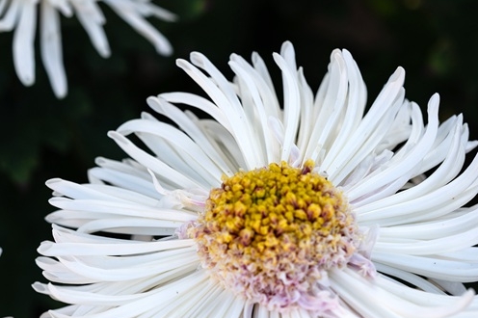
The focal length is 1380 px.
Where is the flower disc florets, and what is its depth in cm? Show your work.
Location: (275, 233)
Edges: (198, 245), (354, 222)
Apparent size = √((354 - 198)² + (245 - 222)²) = 158 px
Real size ≈ 2.4 cm
Distance = focal length × real size / apparent size = 1380 × 2.4 / 158 = 21.0 cm
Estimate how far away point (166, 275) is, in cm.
21.5
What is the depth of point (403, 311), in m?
0.20
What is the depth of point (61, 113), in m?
0.30
